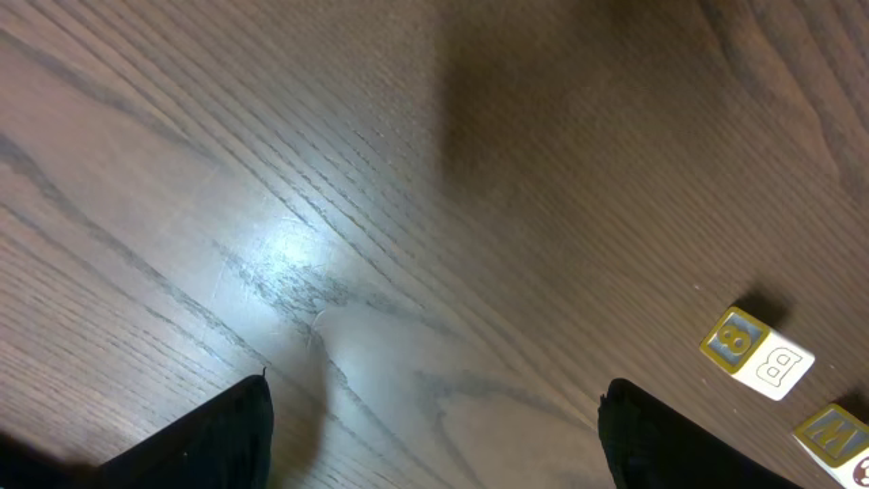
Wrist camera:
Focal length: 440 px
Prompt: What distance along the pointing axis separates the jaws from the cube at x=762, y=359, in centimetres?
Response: Roughly 9.4 centimetres ahead of the tips.

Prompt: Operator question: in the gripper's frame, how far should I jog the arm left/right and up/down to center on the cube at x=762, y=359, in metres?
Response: You'd move 0.156 metres right and 0.069 metres down.

